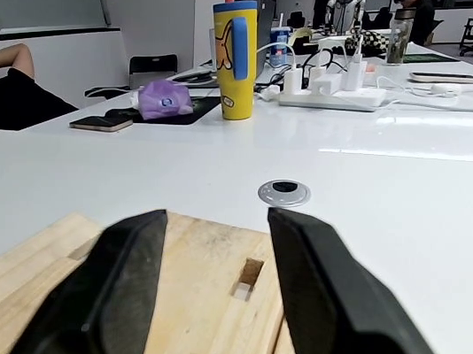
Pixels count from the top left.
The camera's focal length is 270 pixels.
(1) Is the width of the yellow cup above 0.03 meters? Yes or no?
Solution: Yes
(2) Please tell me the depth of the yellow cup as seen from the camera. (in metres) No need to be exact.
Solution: 0.48 meters
